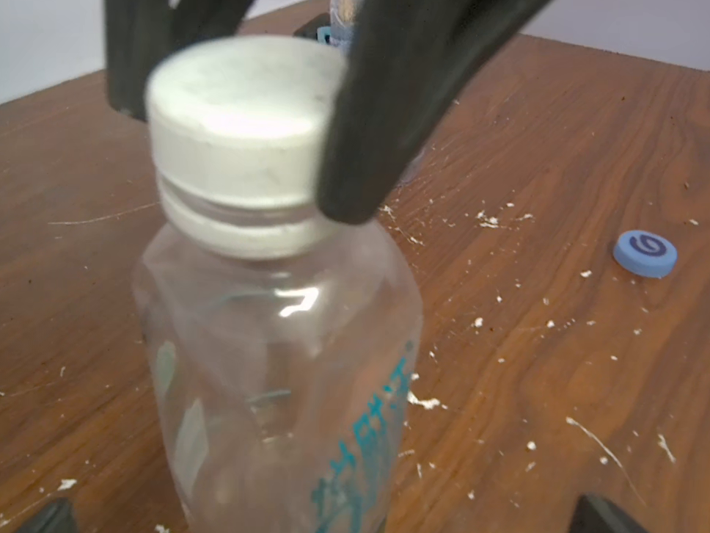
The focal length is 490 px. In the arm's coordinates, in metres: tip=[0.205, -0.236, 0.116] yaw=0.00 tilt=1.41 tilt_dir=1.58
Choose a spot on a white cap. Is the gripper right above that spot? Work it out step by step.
White cap: pixel (243, 109)
Going straight down, the gripper lands: below the picture
Offset right in the picture ≈ -0.009 m
Offset up in the picture ≈ 0.027 m
Picture right, in the arm's axes = (cos(yaw), sin(yaw)) = (cos(0.00), sin(0.00)) = (1.000, 0.000)
Picture up, in the arm's axes = (-sin(yaw), cos(yaw)) = (0.000, 1.000)
Move = offset right · picture right + offset up · picture up = -0.009 · (1.000, 0.000) + 0.027 · (0.000, 1.000) = (-0.009, 0.027) m
Target = tip + move = (0.205, -0.236) + (-0.009, 0.027) = (0.196, -0.209) m
Length of the move = √((-0.009)² + 0.027²) = 0.028 m
Lined up (within 0.02 m)? 0.028 ≥ 0.02, so no
